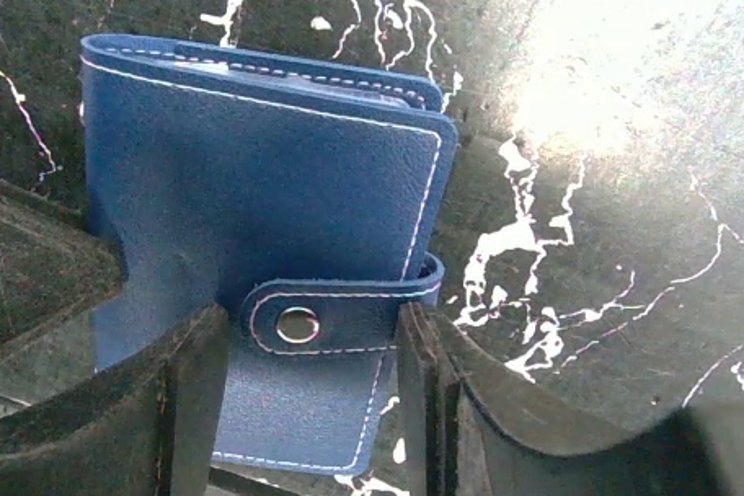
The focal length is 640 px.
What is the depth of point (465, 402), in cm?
8.6
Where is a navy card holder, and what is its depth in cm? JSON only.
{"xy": [268, 186], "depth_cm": 13.3}
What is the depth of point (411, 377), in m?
0.12
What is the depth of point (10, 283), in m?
0.12
